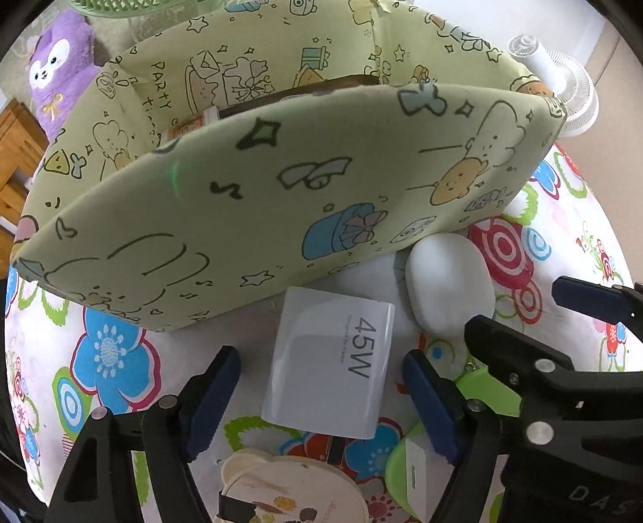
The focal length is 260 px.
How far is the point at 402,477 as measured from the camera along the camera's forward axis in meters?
0.086

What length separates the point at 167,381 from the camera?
10.8 centimetres

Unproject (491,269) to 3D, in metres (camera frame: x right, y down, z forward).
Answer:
(0.104, 0.003, 0.133)

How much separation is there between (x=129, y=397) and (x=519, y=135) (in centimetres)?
21.3

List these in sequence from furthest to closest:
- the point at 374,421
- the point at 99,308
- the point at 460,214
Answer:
the point at 460,214
the point at 374,421
the point at 99,308

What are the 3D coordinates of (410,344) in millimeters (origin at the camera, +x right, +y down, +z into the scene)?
(44, 40, 117)

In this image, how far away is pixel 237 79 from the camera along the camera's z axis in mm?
137

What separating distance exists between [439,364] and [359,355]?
5.2 cm

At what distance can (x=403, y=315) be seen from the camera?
0.403 feet

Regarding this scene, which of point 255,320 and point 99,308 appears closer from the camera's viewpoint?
point 99,308

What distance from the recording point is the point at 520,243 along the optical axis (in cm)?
14.0

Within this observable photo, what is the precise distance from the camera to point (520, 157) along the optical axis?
0.070 meters

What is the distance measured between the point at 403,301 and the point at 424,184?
71 millimetres

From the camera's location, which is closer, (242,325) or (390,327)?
(390,327)

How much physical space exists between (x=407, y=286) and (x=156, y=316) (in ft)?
0.373

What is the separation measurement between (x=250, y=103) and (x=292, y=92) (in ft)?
0.108

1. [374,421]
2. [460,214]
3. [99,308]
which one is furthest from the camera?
[460,214]

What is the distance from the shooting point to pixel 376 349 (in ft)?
0.303

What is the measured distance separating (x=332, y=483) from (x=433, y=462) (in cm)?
4.7

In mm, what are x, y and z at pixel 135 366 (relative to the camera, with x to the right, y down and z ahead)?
(-105, 57, 109)

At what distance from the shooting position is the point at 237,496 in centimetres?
7.9

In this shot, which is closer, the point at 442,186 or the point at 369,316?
the point at 442,186

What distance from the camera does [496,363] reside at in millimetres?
72
